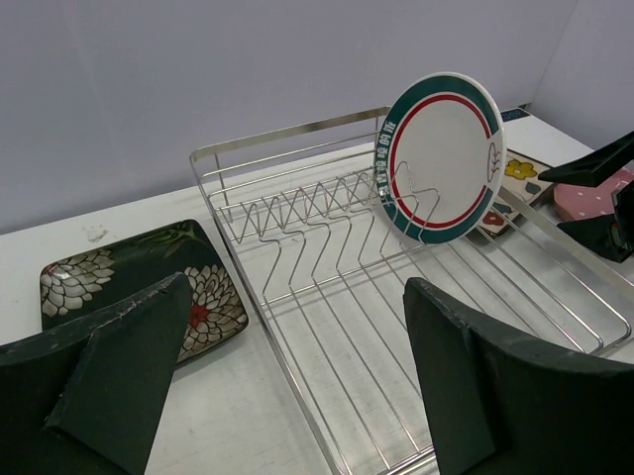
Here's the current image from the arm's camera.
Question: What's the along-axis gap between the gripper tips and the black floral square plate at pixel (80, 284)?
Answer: Around 16.2 centimeters.

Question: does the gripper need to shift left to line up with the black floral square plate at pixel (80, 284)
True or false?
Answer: True.

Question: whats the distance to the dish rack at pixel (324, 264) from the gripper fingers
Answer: Around 34.9 centimeters.

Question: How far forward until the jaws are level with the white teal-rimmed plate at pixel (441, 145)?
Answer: Around 30.1 centimeters.

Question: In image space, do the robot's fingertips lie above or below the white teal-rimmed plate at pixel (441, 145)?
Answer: Below.

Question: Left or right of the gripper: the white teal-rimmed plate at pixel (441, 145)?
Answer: Right.

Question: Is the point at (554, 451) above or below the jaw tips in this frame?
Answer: Below.

